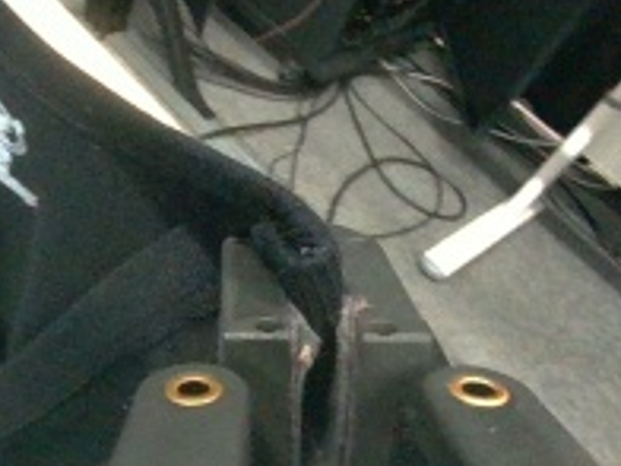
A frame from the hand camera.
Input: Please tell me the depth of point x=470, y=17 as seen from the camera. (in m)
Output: Around 1.935 metres.
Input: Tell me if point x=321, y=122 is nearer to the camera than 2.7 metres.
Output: yes
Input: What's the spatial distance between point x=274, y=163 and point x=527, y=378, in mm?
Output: Just about 713 millimetres.
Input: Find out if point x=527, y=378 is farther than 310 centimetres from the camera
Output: no
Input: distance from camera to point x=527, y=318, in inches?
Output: Around 62.9 inches.
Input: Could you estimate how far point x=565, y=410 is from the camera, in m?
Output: Depth: 1.461 metres.
